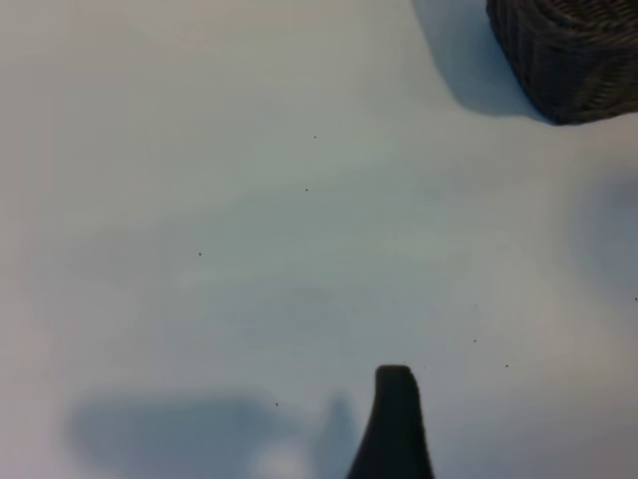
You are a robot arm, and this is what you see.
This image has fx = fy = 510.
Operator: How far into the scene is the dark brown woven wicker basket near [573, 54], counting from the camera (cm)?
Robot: 24.6 cm
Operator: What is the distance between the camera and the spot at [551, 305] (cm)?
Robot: 24.4 cm
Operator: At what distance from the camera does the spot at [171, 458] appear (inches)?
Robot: 8.7 in
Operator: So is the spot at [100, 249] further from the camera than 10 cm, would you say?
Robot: yes
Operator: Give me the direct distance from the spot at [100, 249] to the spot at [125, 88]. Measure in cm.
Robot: 11.6 cm
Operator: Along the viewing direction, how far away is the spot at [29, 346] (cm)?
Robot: 25.0 cm
